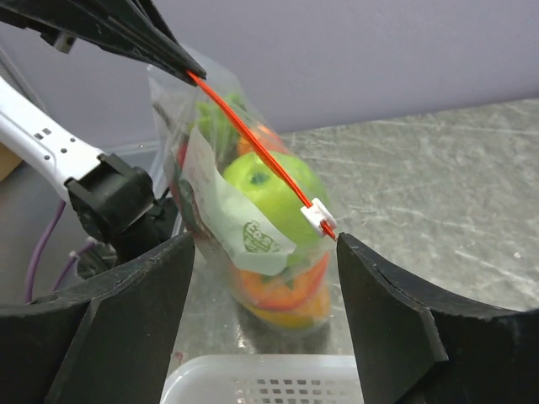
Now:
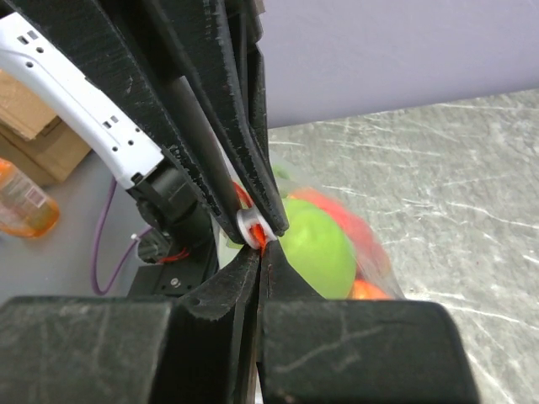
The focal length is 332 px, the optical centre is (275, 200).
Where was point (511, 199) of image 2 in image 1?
[441, 203]
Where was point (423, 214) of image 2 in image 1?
[367, 218]
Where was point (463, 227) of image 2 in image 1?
[403, 229]
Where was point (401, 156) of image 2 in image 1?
[345, 167]
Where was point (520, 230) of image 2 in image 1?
[450, 229]
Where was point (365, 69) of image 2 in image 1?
[309, 87]
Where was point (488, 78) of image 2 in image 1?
[415, 99]
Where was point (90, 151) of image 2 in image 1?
[20, 162]
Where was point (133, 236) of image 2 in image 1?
[72, 253]
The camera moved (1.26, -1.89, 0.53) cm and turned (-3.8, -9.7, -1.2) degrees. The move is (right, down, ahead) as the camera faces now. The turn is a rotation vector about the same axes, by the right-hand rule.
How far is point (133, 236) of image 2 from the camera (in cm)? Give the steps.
Same point in image 1: (72, 253)
Lens distortion: small
With the camera's turn undone = (72, 253) rotated by (3.8, 9.7, 1.2) degrees = (143, 224)
Parallax in y = 224 - 236 = -12 px
Pixels from centre = 224 - 200 = 24 px
Depth = (focal length * move down - pixels from centre * move ahead) / parallax = (332 * (-1.89) - 24 * 0.53) / (-12) = (-627.48 - 12.72) / (-12) = -640.2 / (-12) = 53.4 cm
